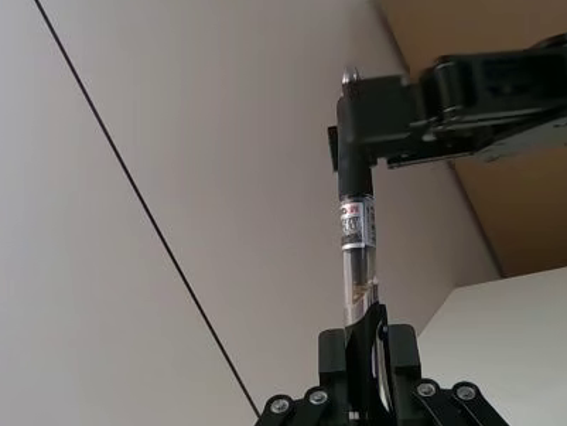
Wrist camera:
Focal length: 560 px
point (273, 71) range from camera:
736 mm
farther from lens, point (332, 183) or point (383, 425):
Point (332, 183)
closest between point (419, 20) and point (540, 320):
Point (540, 320)
